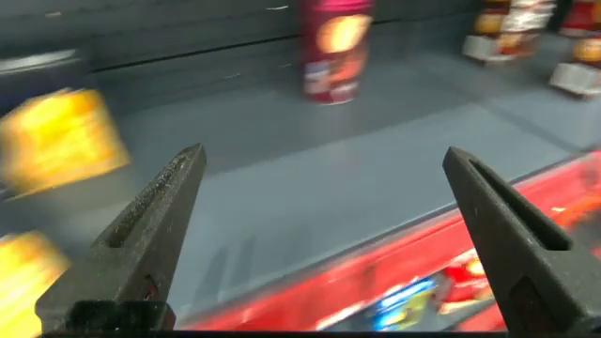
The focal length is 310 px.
Q1. Please tell me the depth of the surface at 357,270 as seen from the camera. Answer in inches.
A1. About 8.0 in.

Q2. Distance, the surface at 403,117 to the surface at 357,270, in inches?
A2. approx 8.0 in

Q3. Depth to the surface at 366,137, please. Answer in inches.
A3. The surface at 366,137 sits about 12.4 in away.

Q4. I need to know which of the surface at 47,22 and the surface at 192,96 is farther from the camera.
A4. The surface at 192,96 is deeper.

Q5. How far from the camera would you say the surface at 171,127 is, in inches?
A5. Depth: 13.1 in.

Q6. Could you work out the distance between the surface at 192,96 and the surface at 171,127, in inches?
A6. Somewhere around 2.4 in.

